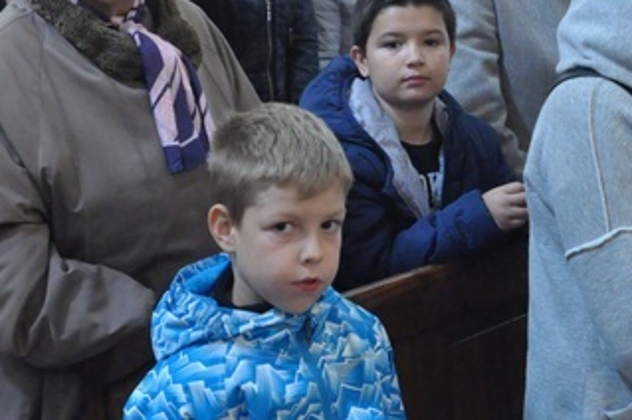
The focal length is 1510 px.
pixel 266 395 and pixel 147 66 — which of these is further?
pixel 147 66

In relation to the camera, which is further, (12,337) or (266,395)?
(12,337)

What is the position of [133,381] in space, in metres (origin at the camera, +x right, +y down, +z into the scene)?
(-0.26, 0.25, 2.23)

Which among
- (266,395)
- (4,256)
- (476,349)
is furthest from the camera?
(476,349)

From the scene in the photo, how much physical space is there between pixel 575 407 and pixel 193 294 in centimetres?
55

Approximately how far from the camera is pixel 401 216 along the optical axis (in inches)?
103

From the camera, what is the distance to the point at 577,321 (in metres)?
2.04

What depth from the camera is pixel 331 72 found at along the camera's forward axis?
8.90ft

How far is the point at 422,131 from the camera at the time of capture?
270cm

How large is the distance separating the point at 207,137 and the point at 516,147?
838mm

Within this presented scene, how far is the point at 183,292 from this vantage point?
6.24ft

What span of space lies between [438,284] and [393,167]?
0.24 metres

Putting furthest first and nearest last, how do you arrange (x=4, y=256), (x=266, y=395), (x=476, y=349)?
(x=476, y=349), (x=4, y=256), (x=266, y=395)

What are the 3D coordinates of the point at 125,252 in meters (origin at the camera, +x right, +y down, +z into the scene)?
(-0.28, 0.06, 2.27)

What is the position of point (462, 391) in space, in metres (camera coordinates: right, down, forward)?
(0.25, 0.31, 2.62)

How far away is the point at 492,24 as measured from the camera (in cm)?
299

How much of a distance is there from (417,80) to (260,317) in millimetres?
874

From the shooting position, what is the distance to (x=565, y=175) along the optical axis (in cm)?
197

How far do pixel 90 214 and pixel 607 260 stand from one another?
2.51 feet

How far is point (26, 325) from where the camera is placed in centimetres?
215

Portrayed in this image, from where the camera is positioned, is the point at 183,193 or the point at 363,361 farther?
the point at 183,193

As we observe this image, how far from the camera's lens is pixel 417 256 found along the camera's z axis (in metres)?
2.52

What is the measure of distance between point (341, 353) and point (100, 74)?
625 mm
